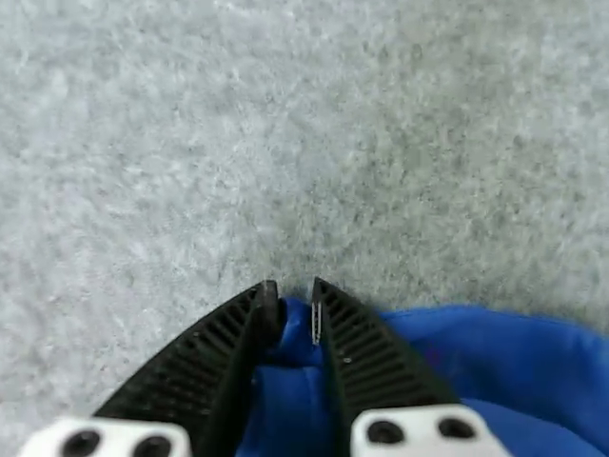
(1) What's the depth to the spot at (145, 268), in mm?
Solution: 134 mm
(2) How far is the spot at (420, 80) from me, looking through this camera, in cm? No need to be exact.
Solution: 14 cm
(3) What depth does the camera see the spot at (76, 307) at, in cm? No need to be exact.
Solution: 13 cm
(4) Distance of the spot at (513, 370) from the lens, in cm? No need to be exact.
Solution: 12 cm
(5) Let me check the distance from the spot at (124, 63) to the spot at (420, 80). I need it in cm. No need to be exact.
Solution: 9 cm
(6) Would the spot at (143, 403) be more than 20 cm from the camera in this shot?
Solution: nope
